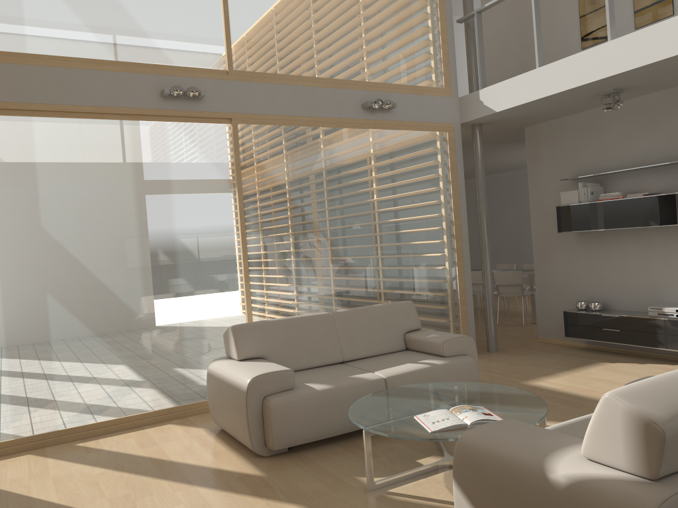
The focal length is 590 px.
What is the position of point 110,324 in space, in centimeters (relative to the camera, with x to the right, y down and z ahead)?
(-190, 59, 489)

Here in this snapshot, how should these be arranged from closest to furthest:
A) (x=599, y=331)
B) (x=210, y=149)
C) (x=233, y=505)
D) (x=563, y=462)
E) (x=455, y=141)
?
1. (x=563, y=462)
2. (x=233, y=505)
3. (x=210, y=149)
4. (x=599, y=331)
5. (x=455, y=141)

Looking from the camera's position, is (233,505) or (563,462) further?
(233,505)

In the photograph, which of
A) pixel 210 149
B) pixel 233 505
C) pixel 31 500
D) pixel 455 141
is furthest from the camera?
pixel 455 141

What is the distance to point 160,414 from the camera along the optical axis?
507cm

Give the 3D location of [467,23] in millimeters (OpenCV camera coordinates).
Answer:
(1497, -2697, 6862)

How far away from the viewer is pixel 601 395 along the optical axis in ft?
15.9

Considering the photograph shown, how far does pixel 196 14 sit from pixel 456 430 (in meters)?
4.25

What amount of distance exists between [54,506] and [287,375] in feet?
5.23

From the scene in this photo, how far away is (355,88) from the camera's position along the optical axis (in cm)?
610

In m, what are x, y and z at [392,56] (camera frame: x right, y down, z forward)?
(0.58, -2.14, 6.34)

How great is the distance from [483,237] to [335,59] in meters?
2.65

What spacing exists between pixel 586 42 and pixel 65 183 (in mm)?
5573

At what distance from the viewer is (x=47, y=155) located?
4681 millimetres

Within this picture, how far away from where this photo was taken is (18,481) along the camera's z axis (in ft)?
12.8

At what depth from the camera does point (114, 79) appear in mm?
4922

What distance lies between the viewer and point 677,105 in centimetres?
572

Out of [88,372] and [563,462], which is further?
[88,372]

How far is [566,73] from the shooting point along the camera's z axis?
5.51m

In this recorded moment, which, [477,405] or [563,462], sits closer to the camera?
[563,462]

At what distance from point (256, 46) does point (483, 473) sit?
14.8 feet

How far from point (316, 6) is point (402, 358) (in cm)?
359

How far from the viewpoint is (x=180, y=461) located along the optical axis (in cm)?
405
